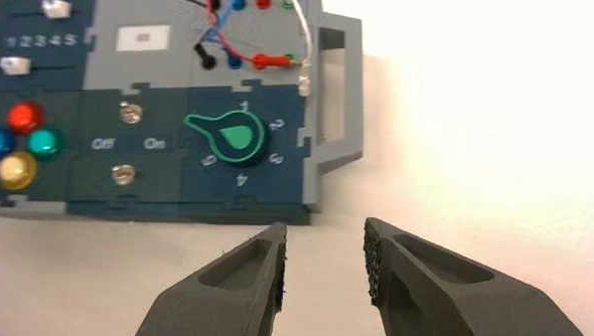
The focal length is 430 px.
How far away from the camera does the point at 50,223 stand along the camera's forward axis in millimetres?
450

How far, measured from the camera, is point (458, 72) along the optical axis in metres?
0.431

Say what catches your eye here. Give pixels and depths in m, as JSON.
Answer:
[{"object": "green knob", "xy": [236, 137], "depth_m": 0.330}]

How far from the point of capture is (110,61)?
0.383 meters

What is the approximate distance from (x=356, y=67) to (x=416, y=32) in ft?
0.437

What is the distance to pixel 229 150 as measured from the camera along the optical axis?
1.080 ft

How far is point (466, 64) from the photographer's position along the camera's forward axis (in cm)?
43.2

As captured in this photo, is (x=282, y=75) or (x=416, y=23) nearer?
(x=282, y=75)

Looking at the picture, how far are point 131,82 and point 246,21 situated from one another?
115 mm

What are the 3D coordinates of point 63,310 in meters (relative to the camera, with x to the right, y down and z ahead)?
(-0.234, 0.143, 0.429)

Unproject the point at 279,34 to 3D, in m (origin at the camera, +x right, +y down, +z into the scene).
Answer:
(-0.015, -0.115, 0.367)

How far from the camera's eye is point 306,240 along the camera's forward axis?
41.4 centimetres

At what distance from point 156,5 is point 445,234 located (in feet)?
1.120

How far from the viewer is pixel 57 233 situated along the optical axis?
0.447 m

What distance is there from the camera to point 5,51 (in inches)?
15.61

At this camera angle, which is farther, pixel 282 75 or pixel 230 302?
pixel 282 75

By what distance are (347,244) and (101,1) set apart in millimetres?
327

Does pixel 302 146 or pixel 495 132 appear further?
pixel 495 132
